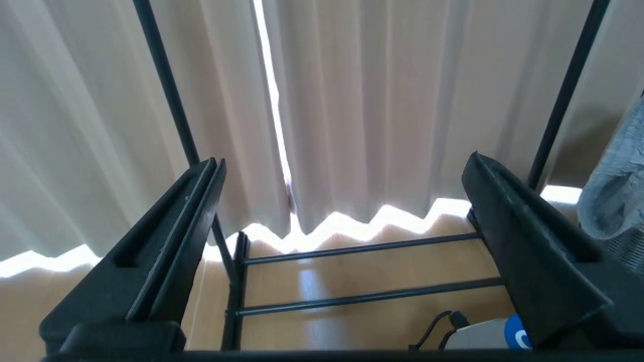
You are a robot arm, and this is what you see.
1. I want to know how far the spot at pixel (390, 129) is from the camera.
878 millimetres
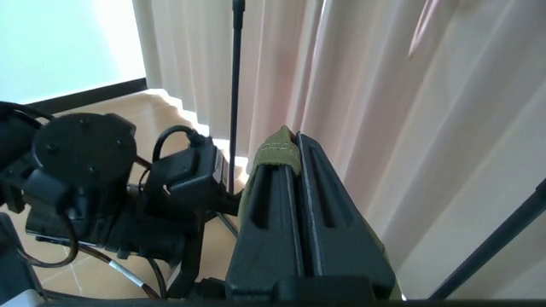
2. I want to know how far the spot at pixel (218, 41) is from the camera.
1015 millimetres
